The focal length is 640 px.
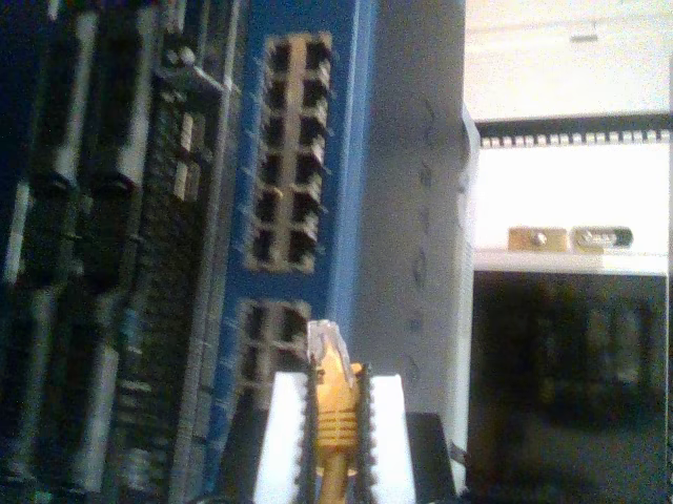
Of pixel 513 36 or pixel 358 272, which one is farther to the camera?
pixel 513 36

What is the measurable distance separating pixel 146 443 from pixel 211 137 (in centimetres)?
10.7

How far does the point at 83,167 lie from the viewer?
227 mm

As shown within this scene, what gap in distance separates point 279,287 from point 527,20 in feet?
5.662

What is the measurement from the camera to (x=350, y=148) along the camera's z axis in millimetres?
221

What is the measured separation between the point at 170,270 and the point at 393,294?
0.115 metres

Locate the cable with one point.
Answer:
(334,419)

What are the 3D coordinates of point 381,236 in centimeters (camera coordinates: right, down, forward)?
(1.6, -0.5, 27.1)

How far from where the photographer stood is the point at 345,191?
0.219 metres

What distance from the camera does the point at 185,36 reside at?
0.226 m

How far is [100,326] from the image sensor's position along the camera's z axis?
0.737ft

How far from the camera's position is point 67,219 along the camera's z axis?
23.0cm

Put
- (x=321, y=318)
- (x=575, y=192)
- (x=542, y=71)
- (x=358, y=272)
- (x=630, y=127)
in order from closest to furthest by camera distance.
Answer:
(x=321, y=318), (x=358, y=272), (x=630, y=127), (x=575, y=192), (x=542, y=71)

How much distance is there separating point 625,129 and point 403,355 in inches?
28.12

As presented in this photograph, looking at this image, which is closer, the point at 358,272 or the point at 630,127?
the point at 358,272

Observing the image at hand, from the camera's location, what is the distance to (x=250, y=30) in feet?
0.765

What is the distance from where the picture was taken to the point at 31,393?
228 mm

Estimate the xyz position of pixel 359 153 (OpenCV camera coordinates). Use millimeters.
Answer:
(5, -34, 226)
